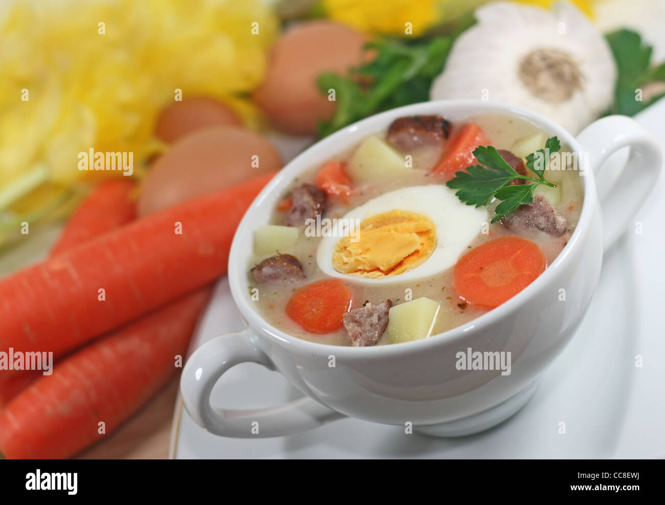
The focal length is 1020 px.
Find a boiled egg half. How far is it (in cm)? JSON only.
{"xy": [400, 235], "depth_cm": 31.2}
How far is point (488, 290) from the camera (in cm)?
28.3
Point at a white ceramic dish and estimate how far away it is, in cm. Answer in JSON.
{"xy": [427, 360], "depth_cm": 27.0}
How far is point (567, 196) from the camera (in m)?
0.30
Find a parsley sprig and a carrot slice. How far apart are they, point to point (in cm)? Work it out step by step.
Parsley sprig: pixel (501, 179), depth ≈ 30.3 cm
Carrot slice: pixel (498, 270), depth ≈ 28.6 cm
Gap across the image ≈ 2.7 cm
Depth gap = 30.3 - 28.6 = 1.7 cm
Straight-line distance = √(gap across the image² + depth gap²) = √(2.7² + 1.7²) = 3.2 cm
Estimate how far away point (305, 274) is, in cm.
31.5
